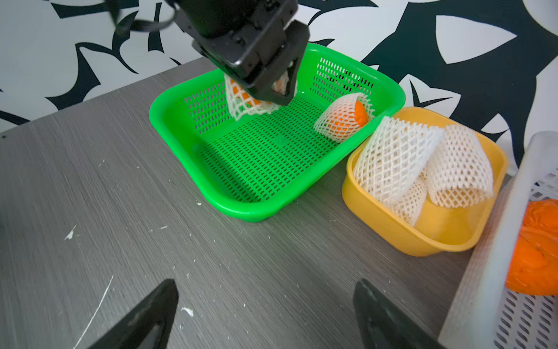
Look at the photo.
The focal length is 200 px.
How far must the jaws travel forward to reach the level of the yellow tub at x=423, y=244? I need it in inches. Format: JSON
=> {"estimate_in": 4.2}
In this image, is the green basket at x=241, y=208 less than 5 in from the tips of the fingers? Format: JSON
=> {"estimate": true}
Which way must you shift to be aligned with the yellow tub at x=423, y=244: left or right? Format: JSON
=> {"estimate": "right"}
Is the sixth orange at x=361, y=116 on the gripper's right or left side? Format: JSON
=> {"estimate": "right"}
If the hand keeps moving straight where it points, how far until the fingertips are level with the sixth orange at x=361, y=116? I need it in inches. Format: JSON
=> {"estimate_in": 10.8}
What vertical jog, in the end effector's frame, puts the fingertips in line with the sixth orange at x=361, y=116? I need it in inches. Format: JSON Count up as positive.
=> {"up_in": 1.0}
